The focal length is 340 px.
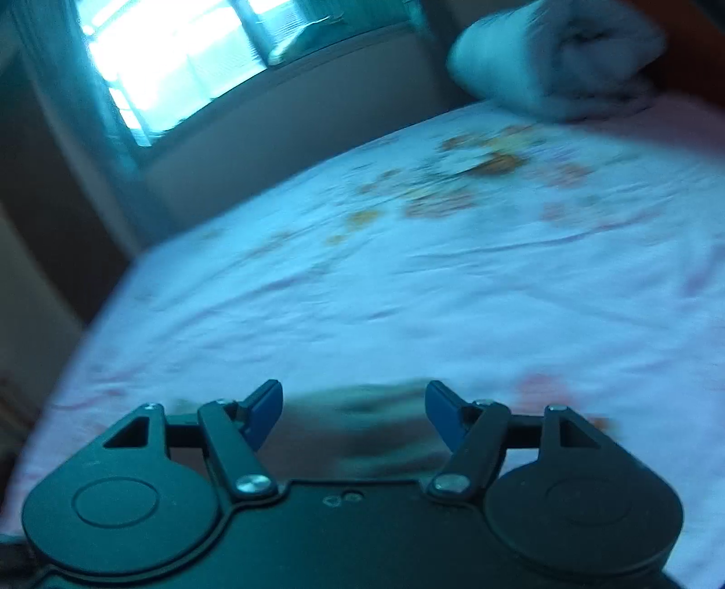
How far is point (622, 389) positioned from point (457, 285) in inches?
8.02

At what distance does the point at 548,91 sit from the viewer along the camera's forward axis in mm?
517

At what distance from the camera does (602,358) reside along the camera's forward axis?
0.689ft

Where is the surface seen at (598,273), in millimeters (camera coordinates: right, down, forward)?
(240, -35, 271)

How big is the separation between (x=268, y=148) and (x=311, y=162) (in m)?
0.224

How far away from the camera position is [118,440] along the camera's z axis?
68 mm

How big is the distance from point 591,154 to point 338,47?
1342 millimetres

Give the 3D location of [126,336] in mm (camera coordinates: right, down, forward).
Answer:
(-575, 70, 703)

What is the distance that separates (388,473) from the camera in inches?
6.80

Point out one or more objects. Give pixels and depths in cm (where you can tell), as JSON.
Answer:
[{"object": "rolled pale blanket", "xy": [553, 59], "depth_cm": 46.2}, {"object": "pants", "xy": [358, 422], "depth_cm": 20.5}, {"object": "bright window", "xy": [172, 59]}]

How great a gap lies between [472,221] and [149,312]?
0.760 meters

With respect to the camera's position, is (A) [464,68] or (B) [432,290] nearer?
(B) [432,290]

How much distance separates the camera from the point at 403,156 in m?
0.775

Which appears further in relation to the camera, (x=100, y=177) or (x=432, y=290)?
(x=100, y=177)

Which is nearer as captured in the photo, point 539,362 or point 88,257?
point 539,362

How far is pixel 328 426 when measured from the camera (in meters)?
0.215

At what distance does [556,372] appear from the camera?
0.223 metres

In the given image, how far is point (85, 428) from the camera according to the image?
0.475 metres
